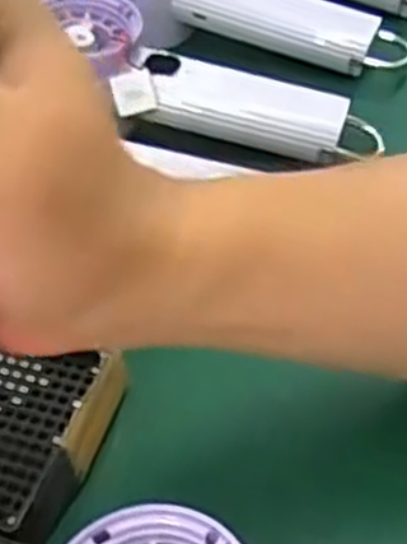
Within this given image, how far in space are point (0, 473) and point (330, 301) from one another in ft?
0.485

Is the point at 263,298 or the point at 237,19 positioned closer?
the point at 263,298

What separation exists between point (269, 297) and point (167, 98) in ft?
0.746

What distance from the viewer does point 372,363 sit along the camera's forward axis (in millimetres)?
295

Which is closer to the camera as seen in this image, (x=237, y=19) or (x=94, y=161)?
(x=94, y=161)

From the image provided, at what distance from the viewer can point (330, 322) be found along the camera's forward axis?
0.277 m

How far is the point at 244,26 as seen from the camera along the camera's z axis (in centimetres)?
53.0

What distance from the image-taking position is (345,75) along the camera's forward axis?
0.526 meters

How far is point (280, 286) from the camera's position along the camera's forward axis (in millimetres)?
257

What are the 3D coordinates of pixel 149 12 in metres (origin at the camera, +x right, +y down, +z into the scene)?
(-0.032, -0.154, 0.537)

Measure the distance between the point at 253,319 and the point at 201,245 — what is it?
3.8 cm

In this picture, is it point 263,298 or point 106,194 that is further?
point 263,298

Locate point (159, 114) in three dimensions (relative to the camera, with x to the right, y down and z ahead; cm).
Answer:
(-2.2, -8.1, 46.4)

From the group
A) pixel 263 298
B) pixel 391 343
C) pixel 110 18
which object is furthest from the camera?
pixel 110 18

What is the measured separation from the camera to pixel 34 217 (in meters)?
0.197

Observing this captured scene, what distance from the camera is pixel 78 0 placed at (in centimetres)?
48.4

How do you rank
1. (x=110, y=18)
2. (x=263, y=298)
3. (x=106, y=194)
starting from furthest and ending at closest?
(x=110, y=18) → (x=263, y=298) → (x=106, y=194)

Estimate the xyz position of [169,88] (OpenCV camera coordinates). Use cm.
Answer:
(-1.7, -9.4, 46.1)

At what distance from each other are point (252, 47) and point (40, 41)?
0.332m

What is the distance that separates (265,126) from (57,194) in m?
0.273

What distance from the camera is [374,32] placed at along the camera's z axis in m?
0.516

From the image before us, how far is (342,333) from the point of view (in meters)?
0.281

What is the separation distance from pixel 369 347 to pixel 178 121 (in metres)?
0.216
